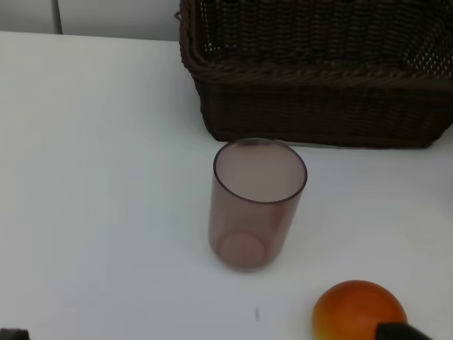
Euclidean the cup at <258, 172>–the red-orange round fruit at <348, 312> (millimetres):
129
